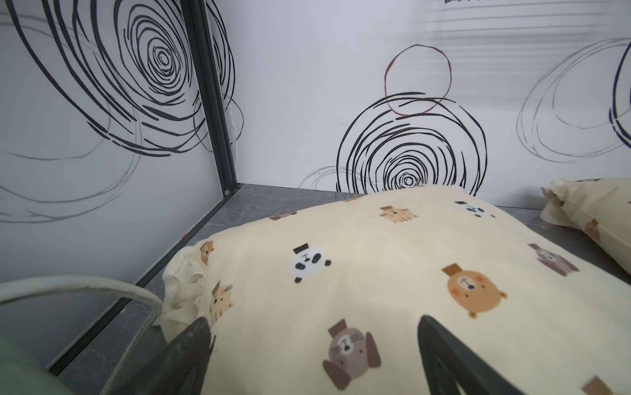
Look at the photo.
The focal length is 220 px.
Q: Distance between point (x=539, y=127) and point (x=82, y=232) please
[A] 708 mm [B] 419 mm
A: A
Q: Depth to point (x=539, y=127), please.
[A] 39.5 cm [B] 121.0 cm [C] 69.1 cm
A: A
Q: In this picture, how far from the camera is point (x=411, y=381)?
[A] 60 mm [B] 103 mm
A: B
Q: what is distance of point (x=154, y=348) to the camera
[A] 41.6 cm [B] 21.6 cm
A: B
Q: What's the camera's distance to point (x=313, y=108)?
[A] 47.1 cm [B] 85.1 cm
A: A
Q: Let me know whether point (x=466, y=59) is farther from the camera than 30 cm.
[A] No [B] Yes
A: B
